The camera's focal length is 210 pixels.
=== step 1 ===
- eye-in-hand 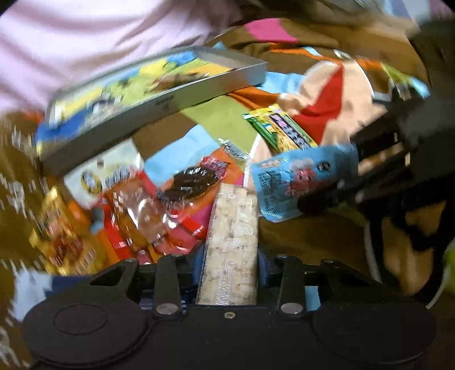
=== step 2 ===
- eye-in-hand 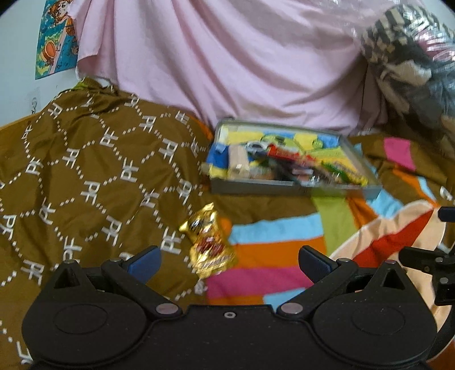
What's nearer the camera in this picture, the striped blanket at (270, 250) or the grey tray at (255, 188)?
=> The striped blanket.
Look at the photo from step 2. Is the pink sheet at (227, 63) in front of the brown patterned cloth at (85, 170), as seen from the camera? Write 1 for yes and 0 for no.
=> 0
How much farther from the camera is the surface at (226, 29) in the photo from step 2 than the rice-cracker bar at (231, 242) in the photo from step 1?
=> 284 millimetres.
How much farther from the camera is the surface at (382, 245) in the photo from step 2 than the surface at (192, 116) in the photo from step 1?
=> 56 millimetres.
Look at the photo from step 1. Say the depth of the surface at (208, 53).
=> 385 millimetres.
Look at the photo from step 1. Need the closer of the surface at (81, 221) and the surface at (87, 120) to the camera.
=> The surface at (81, 221).
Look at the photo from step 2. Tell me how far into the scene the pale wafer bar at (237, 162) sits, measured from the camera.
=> 357 millimetres.
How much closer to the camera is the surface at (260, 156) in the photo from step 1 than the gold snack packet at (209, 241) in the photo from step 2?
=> 47 millimetres.
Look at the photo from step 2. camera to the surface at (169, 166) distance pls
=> 320 millimetres.
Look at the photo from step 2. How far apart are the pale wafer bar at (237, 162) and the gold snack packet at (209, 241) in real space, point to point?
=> 144 millimetres.
